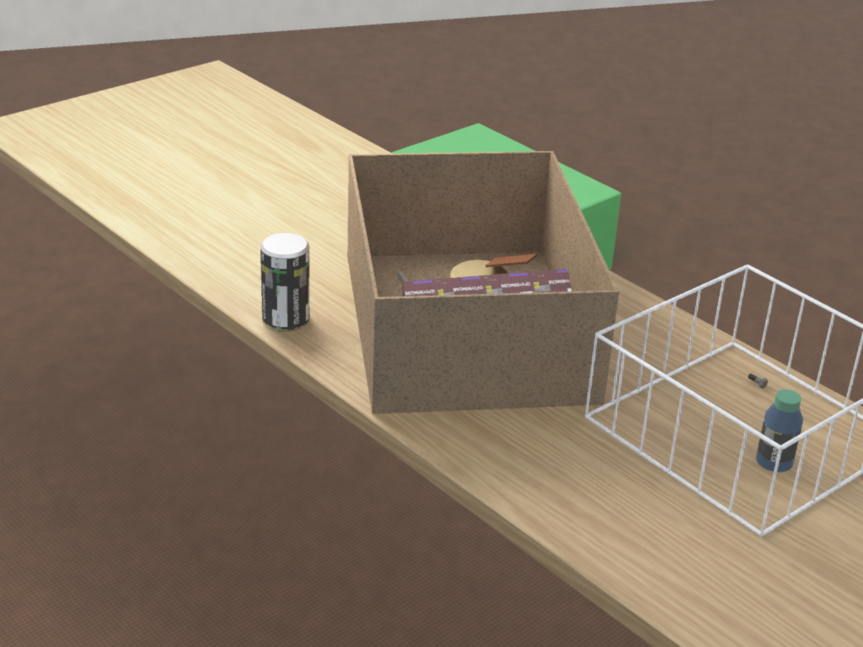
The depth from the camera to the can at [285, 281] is 1.85 m.
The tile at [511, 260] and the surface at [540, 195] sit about 0.14 m from each other.
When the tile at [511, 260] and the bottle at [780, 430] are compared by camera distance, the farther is the tile.
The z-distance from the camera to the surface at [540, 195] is 2.06 m.
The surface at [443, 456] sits 1.68 m from the camera.
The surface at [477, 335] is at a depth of 1.70 m.
